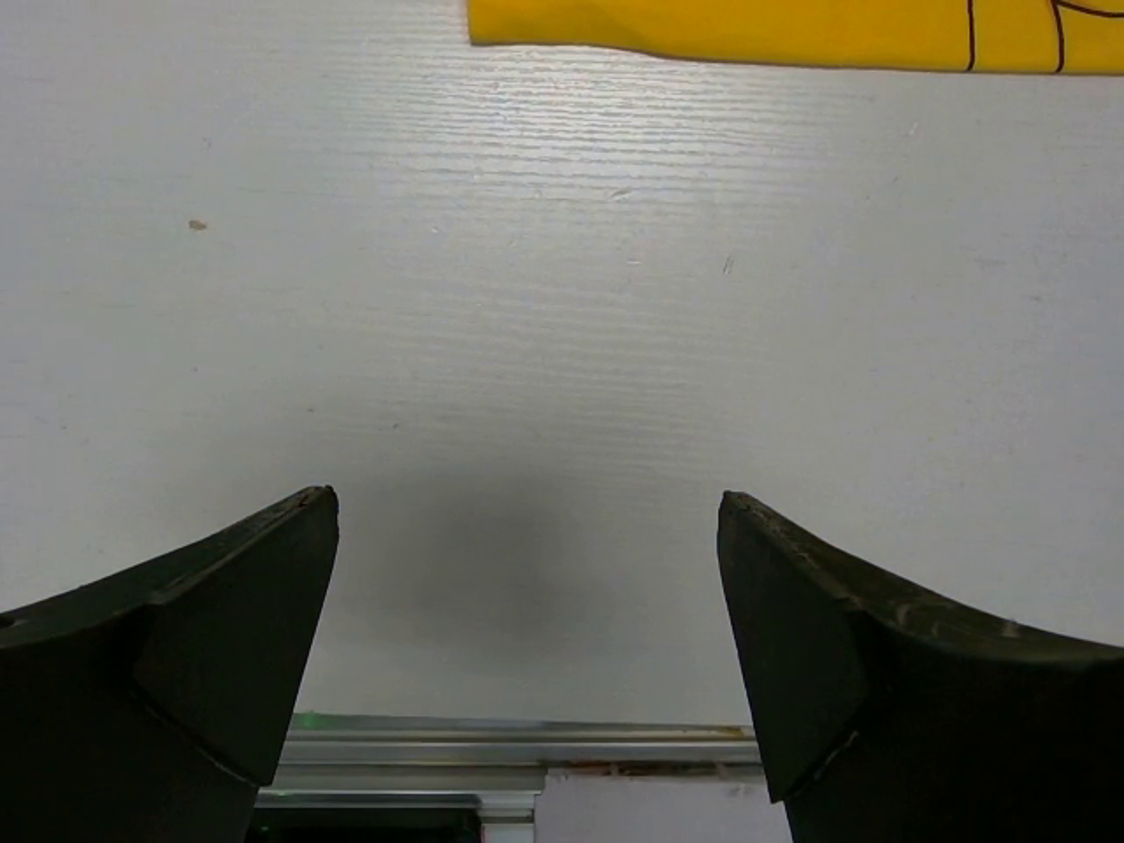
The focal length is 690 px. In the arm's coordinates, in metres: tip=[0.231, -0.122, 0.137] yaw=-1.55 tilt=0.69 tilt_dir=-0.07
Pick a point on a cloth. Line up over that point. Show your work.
Cloth: at (1001, 36)
Where the gripper would land: (515, 407)
Gap right in the image: about 0.175 m
Gap up in the image: about 0.135 m
Image right, in the arm's axes = (cos(yaw), sin(yaw)) = (cos(-1.55), sin(-1.55)) = (0.021, -1.000)
Image up, in the arm's axes = (-sin(yaw), cos(yaw)) = (1.000, 0.021)
Move = gap right * image right + gap up * image up = 0.175 * (0.021, -1.000) + 0.135 * (1.000, 0.021) = (0.139, -0.172) m
Goal = tip + move = (0.231, -0.122) + (0.139, -0.172) = (0.370, -0.294) m
Length of the move = sqrt(0.139^2 + (-0.172)^2) = 0.221 m
Already lined up (within 0.02 m)? 0.221 >= 0.02, so no
